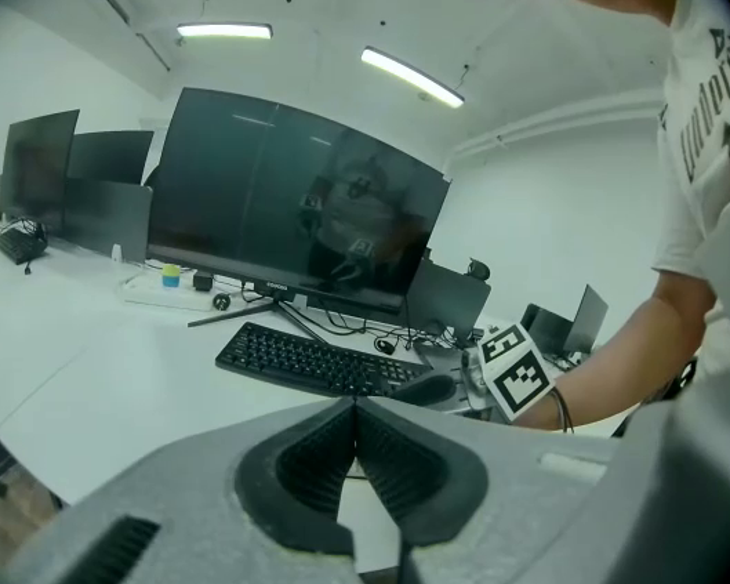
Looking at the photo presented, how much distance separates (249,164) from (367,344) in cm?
50.1

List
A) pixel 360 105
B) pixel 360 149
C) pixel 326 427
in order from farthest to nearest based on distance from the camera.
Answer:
pixel 360 105, pixel 360 149, pixel 326 427

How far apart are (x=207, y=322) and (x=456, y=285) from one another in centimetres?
73.8

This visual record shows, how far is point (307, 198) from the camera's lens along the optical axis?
38.4cm

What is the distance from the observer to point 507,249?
2.243 m

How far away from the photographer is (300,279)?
442 millimetres

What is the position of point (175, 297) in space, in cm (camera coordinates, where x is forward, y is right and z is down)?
(38.5, -44.4, 1.1)

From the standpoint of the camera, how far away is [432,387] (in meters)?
0.265

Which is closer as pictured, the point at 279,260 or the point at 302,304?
the point at 279,260

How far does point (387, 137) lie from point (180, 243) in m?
3.507

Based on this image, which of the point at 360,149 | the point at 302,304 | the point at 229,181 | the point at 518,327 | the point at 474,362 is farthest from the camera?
the point at 302,304

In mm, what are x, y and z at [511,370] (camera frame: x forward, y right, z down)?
(178, 147, 78)

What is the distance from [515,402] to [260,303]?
56.7cm

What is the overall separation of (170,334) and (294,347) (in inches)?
9.70

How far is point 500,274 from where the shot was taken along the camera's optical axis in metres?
2.287

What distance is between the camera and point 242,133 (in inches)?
11.84

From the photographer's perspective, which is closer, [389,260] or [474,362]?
[474,362]

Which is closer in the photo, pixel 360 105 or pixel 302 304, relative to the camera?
pixel 302 304

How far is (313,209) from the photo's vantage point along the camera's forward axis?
15.58 inches

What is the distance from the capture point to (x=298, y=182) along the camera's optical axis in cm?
36.8

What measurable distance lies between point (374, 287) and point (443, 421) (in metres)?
0.432

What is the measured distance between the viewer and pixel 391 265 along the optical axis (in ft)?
1.609

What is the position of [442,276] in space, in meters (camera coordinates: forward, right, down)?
(0.677, 0.258, -0.051)
